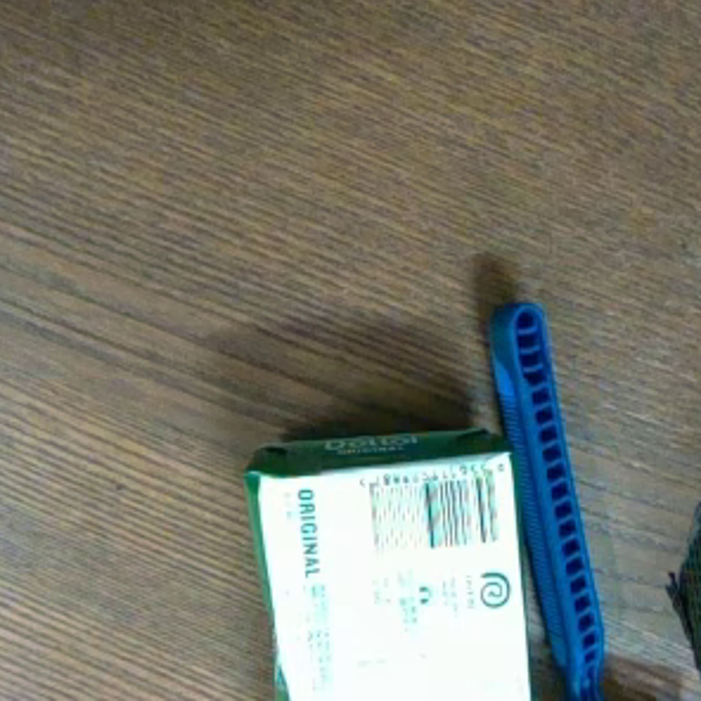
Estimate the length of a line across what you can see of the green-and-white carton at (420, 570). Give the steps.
Real size ≈ 5.2 cm
Opposite edges: (263, 581), (520, 563)
Size in pixels = √((520 - 263)² + (581 - 563)²) = 258 px
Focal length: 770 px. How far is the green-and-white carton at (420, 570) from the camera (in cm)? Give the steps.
Depth = focal length · real size / size in pixels = 770 · 5.2 / 258 = 15.5 cm
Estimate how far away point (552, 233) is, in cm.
18.1
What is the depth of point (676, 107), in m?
0.18
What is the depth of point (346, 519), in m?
0.15
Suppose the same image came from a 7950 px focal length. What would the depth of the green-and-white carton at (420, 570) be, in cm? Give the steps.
Depth = focal length · real size / size in pixels = 7950 · 5.2 / 258 = 160.2 cm
